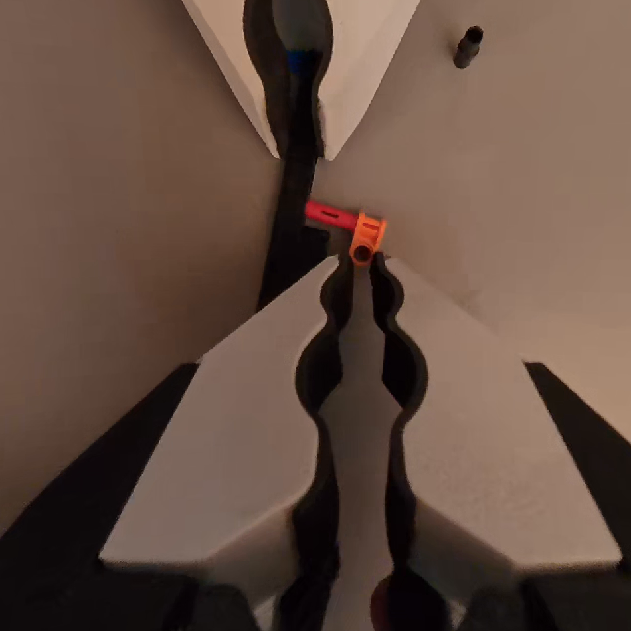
| camera range to the black beam near (293, 226) | 154 mm |
| the small black pin near (468, 47) distance from viewpoint | 140 mm |
| depth of the point at (354, 373) | 161 mm |
| lens-to-point at (202, 194) distance | 161 mm |
| 3D dist the point at (202, 194) to the small black pin near (468, 47) | 85 mm |
| range the black beam near (293, 226) to the point at (57, 128) | 75 mm |
| depth at the point at (493, 360) | 93 mm |
| the point at (624, 276) / the point at (260, 86) distance | 116 mm |
